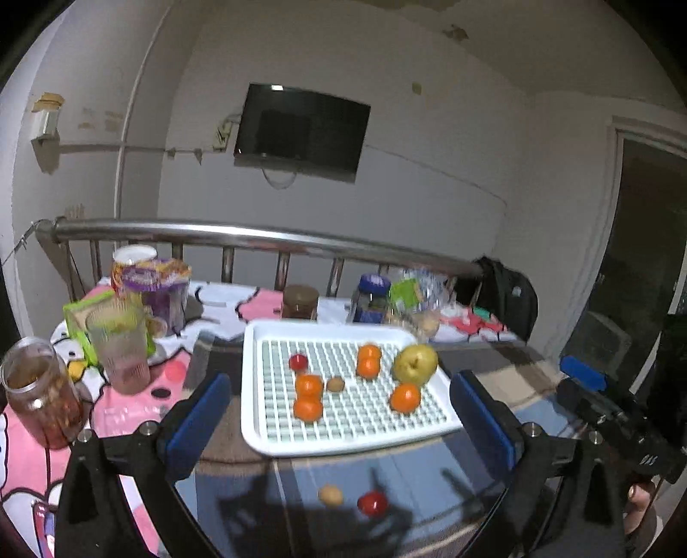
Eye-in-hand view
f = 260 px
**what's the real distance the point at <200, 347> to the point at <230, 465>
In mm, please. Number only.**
208

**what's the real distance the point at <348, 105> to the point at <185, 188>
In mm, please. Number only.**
1134

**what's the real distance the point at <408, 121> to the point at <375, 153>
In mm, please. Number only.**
351

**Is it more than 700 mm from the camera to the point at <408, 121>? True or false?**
True

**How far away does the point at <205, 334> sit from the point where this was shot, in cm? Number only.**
40.0

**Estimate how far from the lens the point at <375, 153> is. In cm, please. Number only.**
153.9

